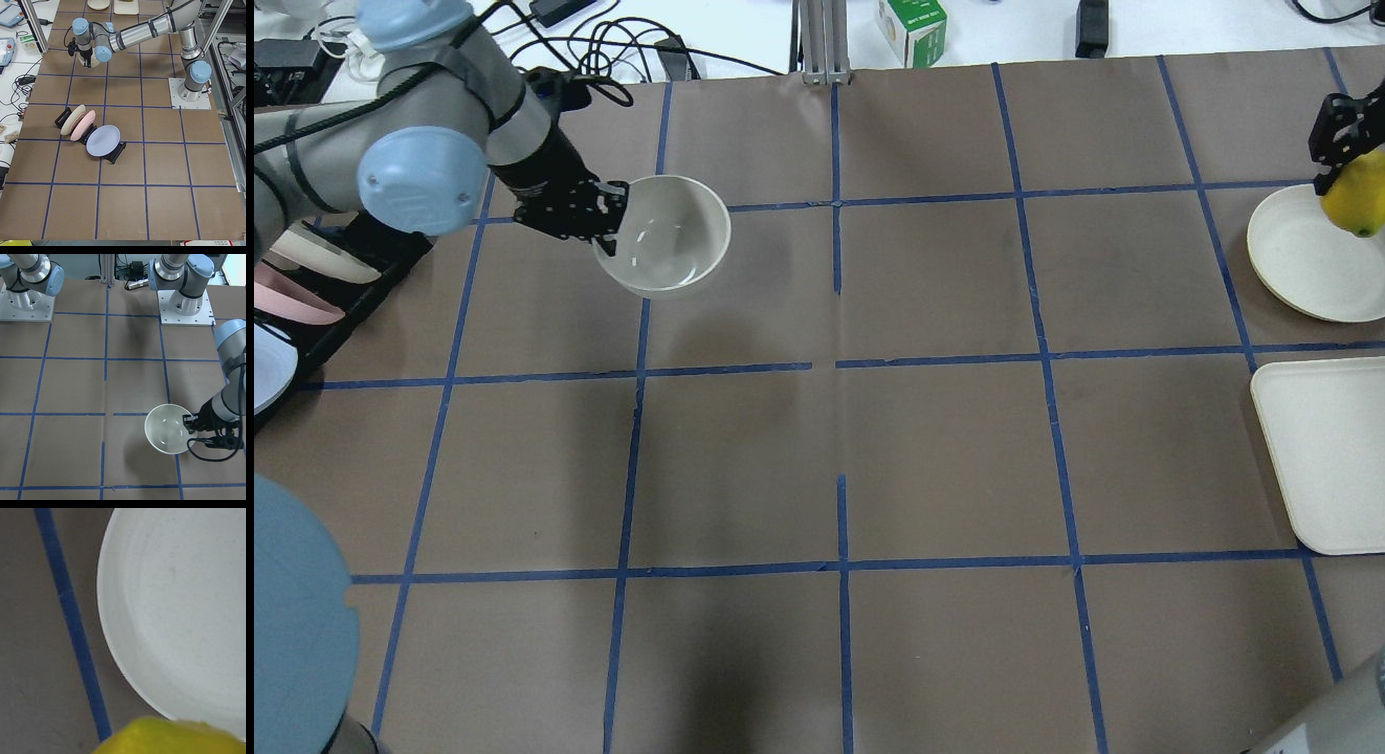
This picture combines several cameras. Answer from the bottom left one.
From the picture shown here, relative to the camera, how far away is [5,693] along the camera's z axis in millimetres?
333

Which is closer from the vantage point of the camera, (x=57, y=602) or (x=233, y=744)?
(x=233, y=744)

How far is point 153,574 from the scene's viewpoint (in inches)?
12.39

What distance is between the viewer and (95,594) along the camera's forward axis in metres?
0.321

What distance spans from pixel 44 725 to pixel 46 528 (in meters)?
0.131

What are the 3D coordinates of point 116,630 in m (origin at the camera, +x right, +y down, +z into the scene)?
(-0.004, 0.000, 0.305)

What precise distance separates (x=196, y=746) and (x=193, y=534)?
19.2cm

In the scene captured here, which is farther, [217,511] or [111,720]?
[111,720]

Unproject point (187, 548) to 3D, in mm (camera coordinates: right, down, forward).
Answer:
(41, -52, 312)

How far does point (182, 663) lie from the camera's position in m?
0.326

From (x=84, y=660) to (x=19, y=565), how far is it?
0.074 m

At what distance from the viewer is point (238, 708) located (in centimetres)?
33.0

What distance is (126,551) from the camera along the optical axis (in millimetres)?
306

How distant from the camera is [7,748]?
1.118 feet

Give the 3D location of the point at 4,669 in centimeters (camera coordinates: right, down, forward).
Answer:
(-7.8, 2.6, 32.9)

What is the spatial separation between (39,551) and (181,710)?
135 millimetres

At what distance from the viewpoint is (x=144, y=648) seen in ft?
1.048

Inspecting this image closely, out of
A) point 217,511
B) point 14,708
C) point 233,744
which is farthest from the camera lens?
point 14,708

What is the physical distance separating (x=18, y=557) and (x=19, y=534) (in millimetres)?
14

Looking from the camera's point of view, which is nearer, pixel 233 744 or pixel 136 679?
pixel 233 744

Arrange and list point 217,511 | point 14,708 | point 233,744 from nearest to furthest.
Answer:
point 233,744, point 217,511, point 14,708

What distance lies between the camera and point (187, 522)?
1.014 ft

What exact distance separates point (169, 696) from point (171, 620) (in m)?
0.049
